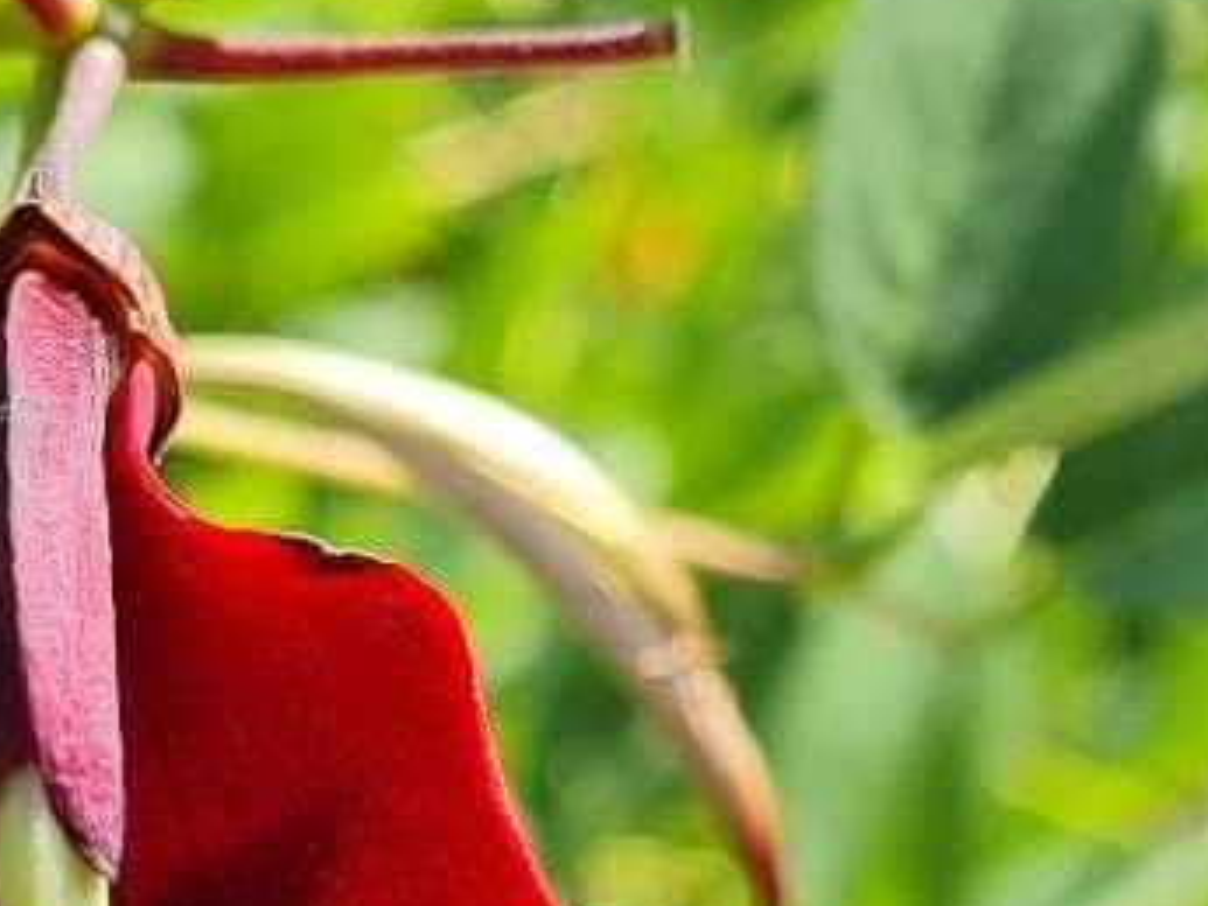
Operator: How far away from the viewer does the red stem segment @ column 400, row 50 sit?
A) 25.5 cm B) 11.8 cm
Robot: A
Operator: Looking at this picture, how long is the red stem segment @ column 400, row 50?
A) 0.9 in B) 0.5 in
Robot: A
